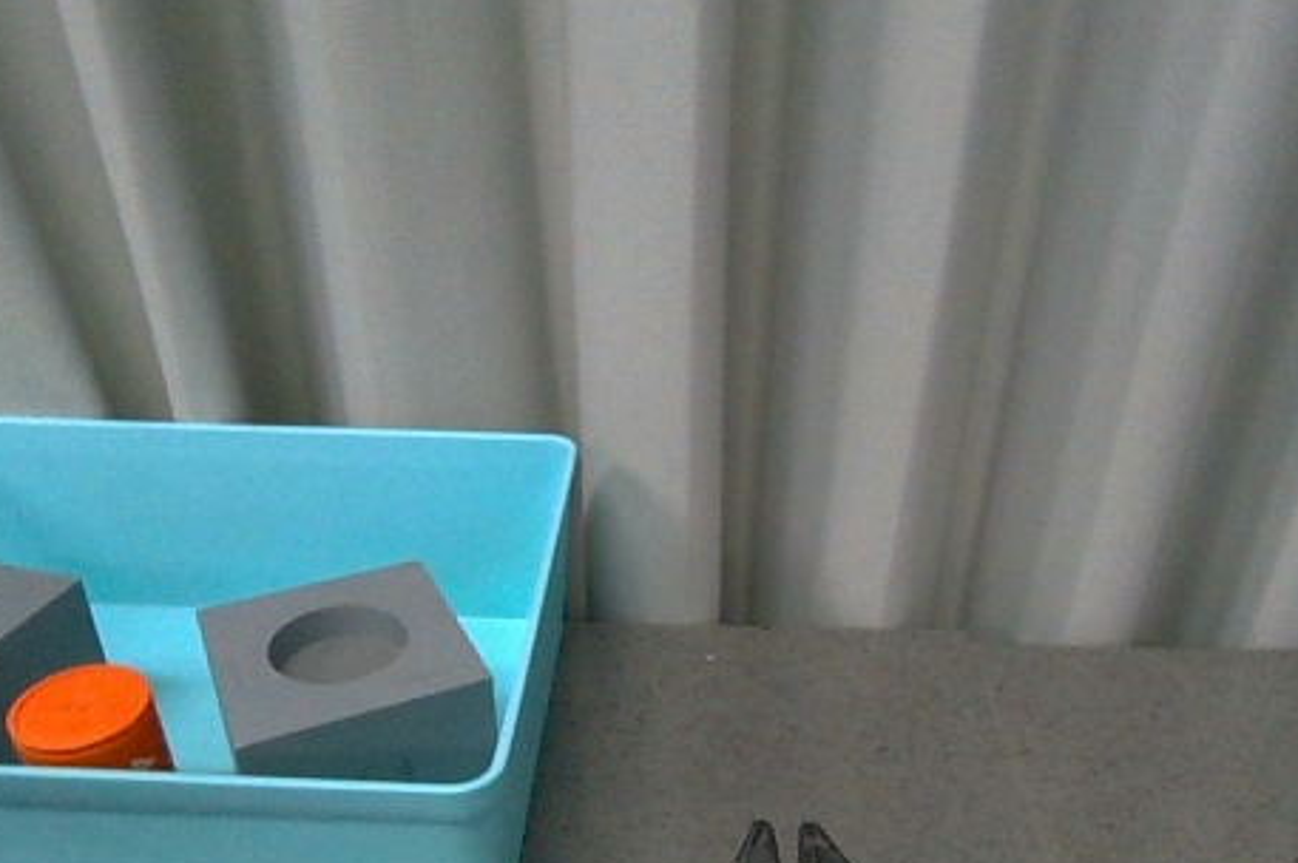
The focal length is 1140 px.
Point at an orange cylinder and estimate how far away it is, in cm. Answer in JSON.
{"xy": [89, 713], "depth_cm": 38.1}
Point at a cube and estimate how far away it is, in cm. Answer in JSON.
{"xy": [350, 677], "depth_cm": 41.9}
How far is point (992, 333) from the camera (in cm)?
53.4
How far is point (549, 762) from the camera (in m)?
0.488
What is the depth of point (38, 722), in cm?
37.6
